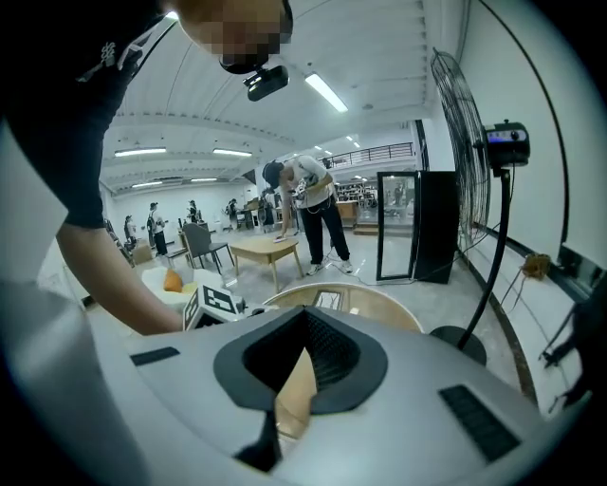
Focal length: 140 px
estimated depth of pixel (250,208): 537 cm.
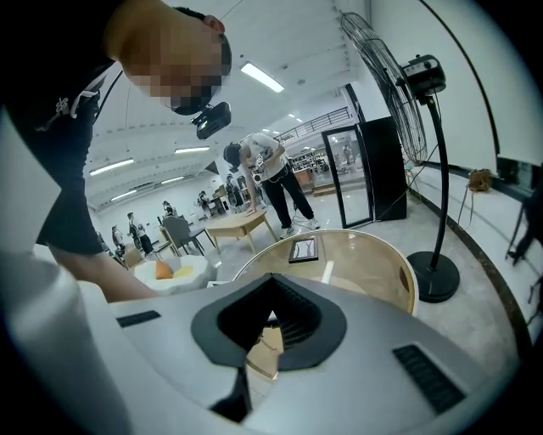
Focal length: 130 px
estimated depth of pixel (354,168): 118 cm.
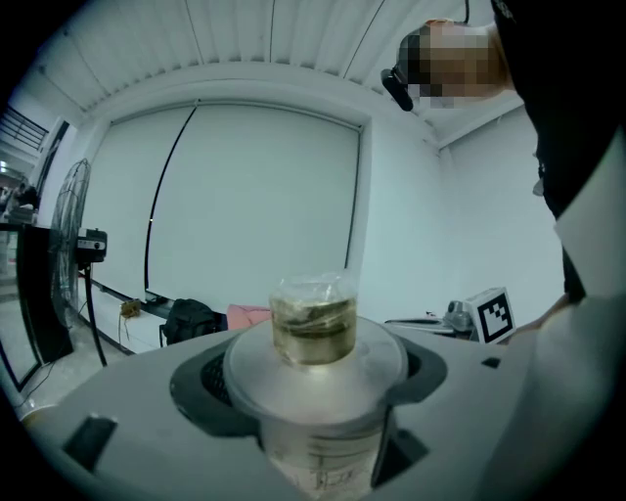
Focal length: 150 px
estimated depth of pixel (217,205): 103 cm.
